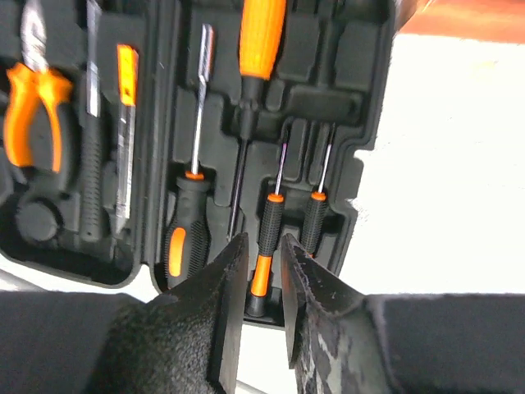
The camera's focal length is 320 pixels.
(1) If a scanner read the photo column by column starting from the left, which would it reach first: the thin screwdriver @ x=186, y=248 or the pliers @ x=35, y=84?
Solution: the pliers
(2) If a line-scan sensor read this frame column by column starting from the right edge, which would it capture first, the thin metal shaft @ x=208, y=34 or the pliers @ x=35, y=84?
Solution: the thin metal shaft
